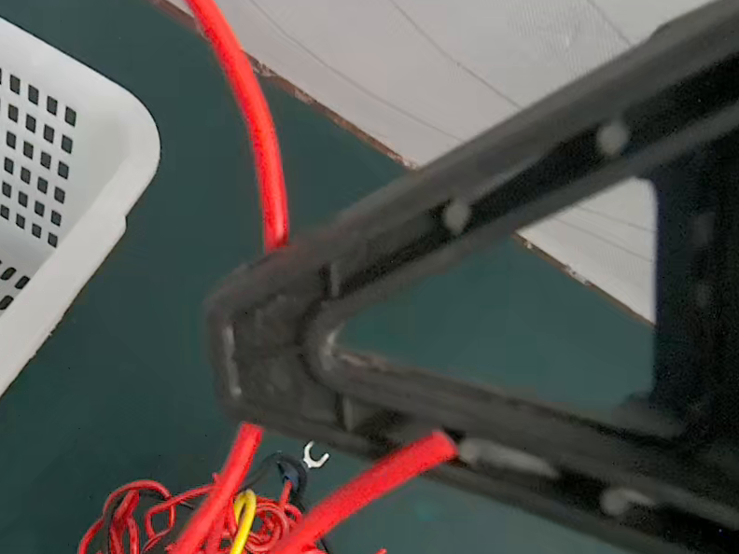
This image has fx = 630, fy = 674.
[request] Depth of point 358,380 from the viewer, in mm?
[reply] roughly 75mm
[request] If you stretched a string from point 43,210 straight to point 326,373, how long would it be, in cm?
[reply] roughly 29.5cm
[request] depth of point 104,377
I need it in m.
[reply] roughly 0.305m
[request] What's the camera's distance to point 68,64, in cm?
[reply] roughly 27.4cm
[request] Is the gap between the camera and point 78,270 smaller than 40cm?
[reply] yes
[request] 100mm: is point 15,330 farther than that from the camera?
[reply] yes
